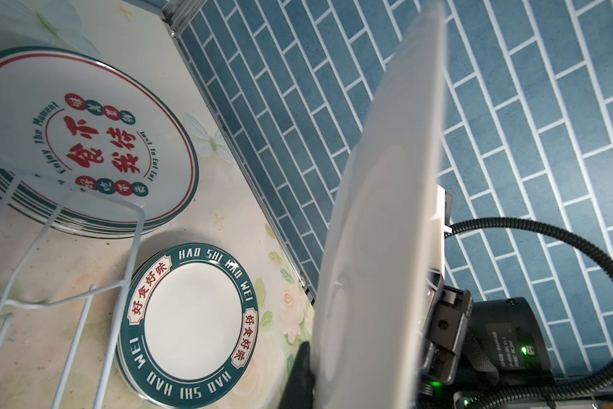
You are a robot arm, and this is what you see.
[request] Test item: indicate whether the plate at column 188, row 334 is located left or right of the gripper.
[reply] Left
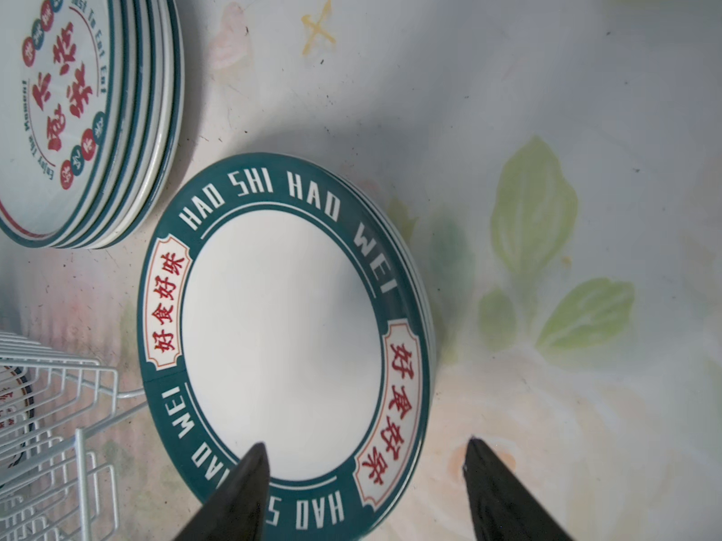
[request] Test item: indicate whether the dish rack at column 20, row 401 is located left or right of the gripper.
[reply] Left
